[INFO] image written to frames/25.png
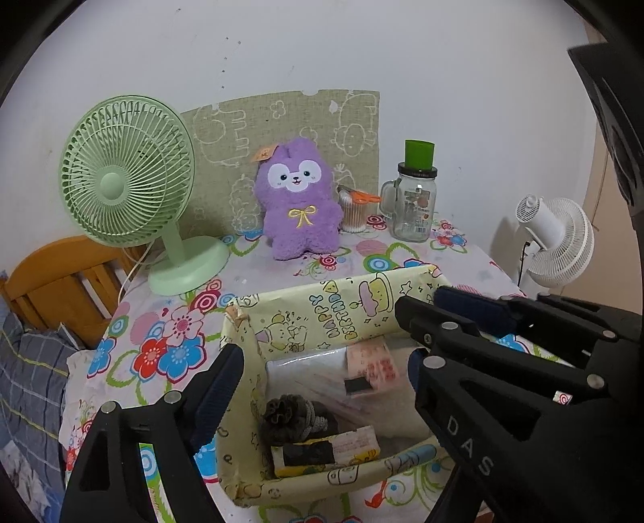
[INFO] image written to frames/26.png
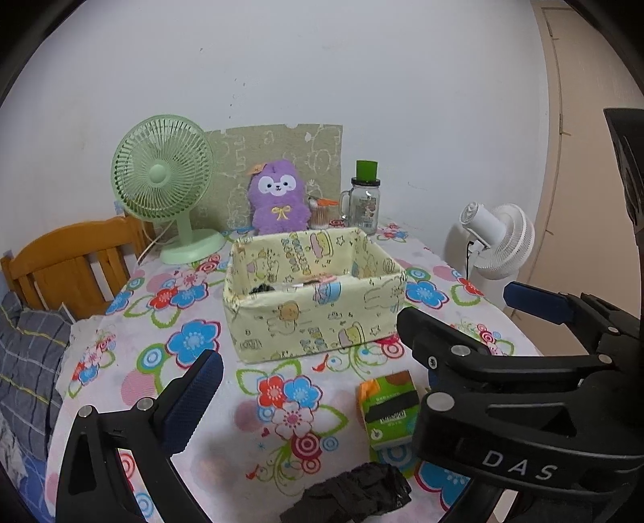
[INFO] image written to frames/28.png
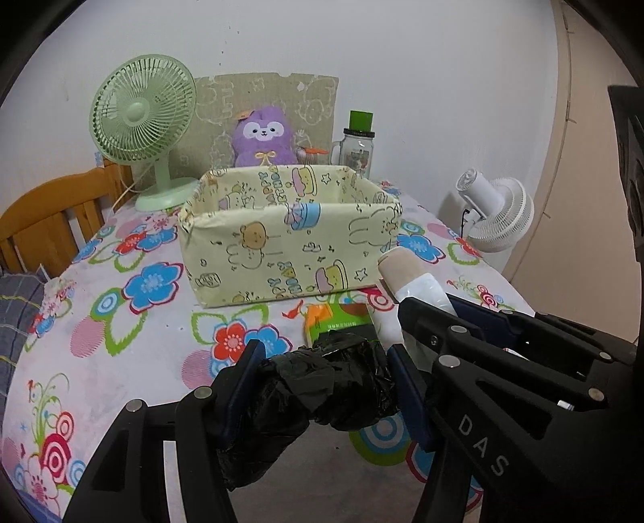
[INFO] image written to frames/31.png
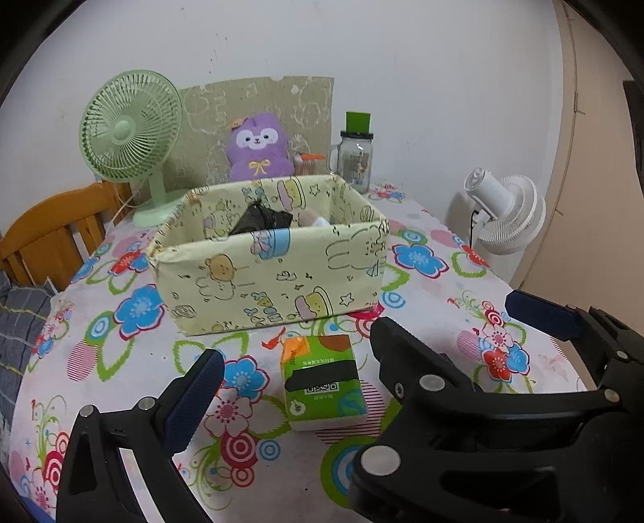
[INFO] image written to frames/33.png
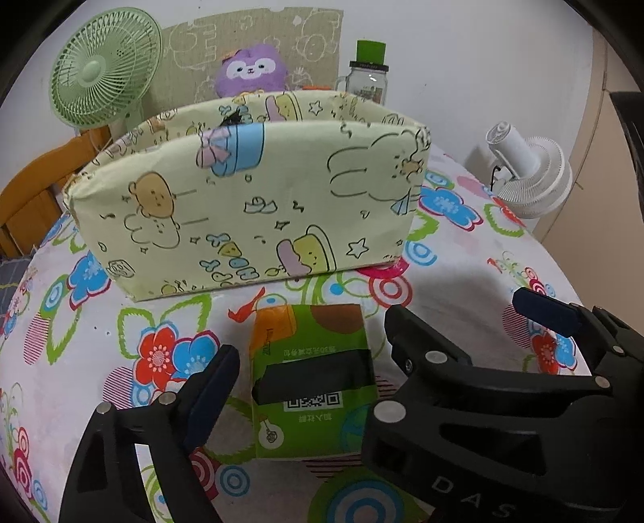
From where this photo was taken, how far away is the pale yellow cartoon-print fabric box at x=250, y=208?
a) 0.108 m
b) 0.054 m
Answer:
a)
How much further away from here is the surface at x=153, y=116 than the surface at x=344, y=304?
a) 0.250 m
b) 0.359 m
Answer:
a)
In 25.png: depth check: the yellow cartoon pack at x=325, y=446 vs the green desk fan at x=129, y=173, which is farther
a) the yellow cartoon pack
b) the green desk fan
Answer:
b)
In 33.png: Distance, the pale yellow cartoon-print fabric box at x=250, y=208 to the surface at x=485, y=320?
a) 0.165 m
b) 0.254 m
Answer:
a)
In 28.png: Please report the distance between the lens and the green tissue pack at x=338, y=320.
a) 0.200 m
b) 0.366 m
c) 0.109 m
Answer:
a)
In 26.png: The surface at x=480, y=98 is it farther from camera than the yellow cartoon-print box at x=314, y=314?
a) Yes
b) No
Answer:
a)
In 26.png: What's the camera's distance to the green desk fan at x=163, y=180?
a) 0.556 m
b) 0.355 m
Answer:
b)
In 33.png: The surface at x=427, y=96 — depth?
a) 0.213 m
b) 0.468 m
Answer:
b)
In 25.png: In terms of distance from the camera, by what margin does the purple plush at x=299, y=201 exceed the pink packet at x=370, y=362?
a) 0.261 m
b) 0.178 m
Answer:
b)
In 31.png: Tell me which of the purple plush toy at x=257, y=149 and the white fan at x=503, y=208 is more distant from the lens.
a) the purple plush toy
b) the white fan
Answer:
b)
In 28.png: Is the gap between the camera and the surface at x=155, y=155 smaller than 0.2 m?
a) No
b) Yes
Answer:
a)
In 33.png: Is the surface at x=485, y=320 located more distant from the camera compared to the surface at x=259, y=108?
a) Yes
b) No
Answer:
b)
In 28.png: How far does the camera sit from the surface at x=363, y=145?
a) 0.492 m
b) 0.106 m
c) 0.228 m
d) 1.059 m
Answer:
a)
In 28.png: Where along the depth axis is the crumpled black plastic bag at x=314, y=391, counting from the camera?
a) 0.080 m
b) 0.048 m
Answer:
a)
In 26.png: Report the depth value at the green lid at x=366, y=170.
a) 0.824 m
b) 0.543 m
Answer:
b)
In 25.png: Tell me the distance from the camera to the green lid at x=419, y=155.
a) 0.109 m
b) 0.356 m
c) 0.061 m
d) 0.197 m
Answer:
b)
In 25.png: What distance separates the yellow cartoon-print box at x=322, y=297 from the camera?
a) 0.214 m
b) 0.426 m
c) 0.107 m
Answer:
a)
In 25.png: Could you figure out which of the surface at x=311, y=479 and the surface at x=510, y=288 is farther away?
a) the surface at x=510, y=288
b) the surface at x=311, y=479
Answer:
a)
